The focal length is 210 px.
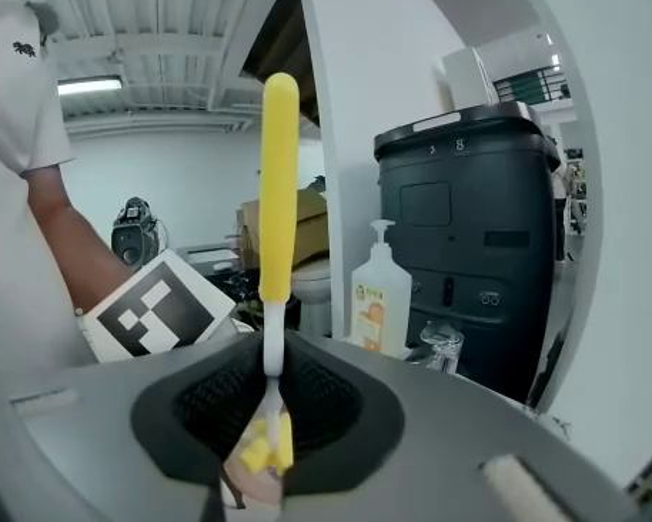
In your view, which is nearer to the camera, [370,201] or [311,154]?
[370,201]

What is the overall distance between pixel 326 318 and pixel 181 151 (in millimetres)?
3336

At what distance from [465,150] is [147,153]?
3.900 meters

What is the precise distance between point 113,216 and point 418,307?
12.978 feet

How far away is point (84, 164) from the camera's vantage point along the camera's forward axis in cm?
184.8

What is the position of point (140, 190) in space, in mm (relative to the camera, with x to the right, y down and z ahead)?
(-2834, -1041, 2433)

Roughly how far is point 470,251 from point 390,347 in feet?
1.199

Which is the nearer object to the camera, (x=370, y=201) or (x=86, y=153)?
(x=370, y=201)

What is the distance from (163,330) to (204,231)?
3514 millimetres

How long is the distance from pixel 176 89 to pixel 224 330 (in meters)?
3.488

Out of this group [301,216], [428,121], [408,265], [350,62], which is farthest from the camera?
[301,216]

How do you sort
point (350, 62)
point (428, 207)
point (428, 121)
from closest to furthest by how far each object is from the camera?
1. point (428, 121)
2. point (428, 207)
3. point (350, 62)

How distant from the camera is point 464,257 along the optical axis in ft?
1.881

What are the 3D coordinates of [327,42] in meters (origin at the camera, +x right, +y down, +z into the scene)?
(0.066, -1.021, 0.729)

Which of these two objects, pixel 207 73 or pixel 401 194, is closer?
pixel 401 194

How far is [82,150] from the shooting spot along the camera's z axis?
5.767 feet

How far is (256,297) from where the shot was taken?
954mm

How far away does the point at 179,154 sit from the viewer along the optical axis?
8.644 feet

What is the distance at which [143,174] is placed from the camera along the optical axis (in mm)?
2408

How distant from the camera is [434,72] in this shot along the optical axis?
4.194 feet

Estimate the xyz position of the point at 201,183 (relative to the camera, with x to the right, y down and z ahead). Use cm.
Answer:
(-195.3, -122.6, 290.4)

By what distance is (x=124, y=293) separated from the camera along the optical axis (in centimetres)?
8.7

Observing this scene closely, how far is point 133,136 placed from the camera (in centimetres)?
218.2
